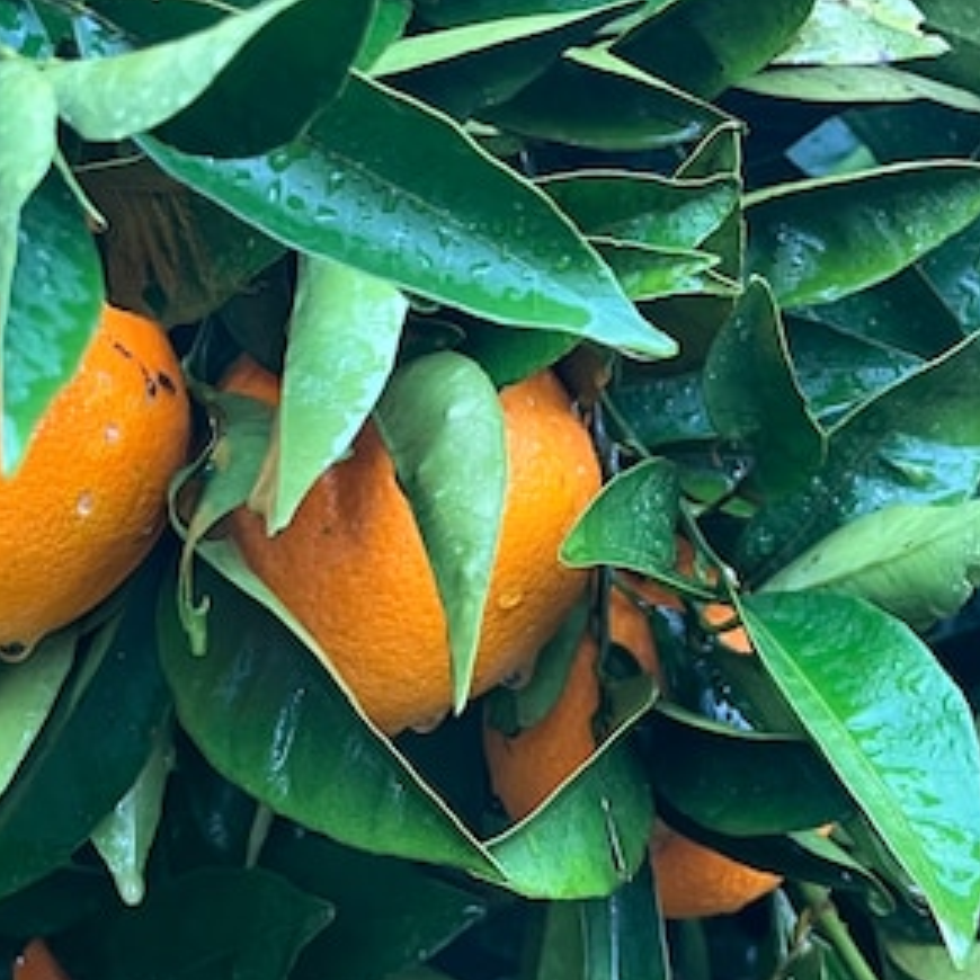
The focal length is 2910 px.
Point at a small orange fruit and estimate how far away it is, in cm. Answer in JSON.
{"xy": [397, 582], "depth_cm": 58.8}
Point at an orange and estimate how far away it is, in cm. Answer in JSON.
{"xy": [45, 501], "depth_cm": 55.7}
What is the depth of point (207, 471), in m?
0.59
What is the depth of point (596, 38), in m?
0.64
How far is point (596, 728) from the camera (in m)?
0.64
